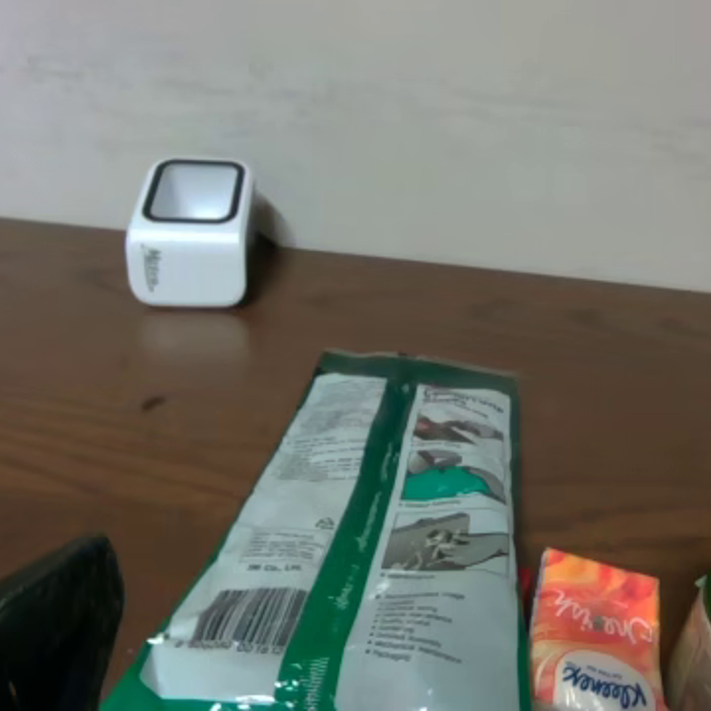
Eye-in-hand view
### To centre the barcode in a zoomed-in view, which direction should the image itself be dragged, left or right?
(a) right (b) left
(a) right

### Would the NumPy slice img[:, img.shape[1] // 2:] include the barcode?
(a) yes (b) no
(b) no

